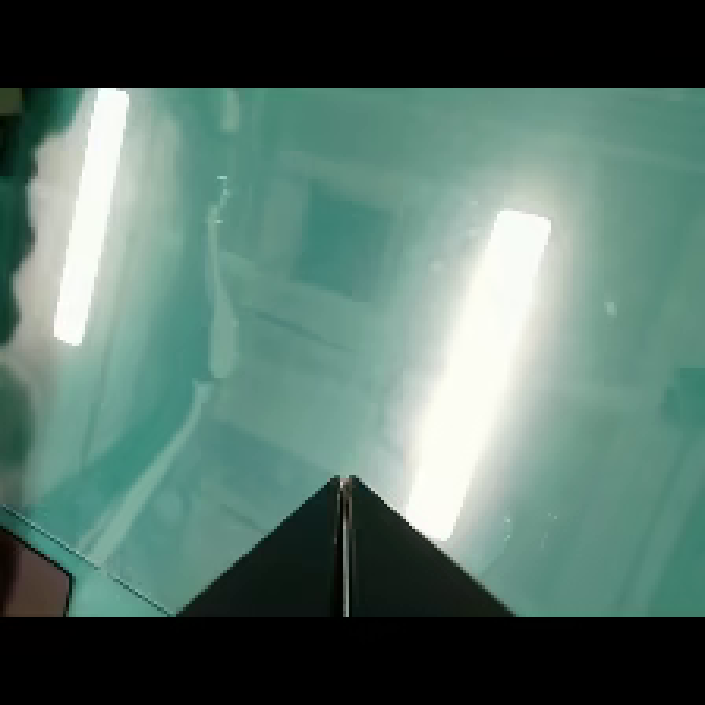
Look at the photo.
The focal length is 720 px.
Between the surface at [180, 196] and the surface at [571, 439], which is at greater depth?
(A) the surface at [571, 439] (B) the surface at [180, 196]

(B) the surface at [180, 196]

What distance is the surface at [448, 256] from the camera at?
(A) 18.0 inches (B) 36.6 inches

(A) 18.0 inches

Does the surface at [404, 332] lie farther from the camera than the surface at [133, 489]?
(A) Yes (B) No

(B) No

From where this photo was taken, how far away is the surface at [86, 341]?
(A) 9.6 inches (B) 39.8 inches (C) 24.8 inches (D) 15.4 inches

(C) 24.8 inches

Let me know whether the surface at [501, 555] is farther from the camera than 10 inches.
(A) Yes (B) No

(A) Yes

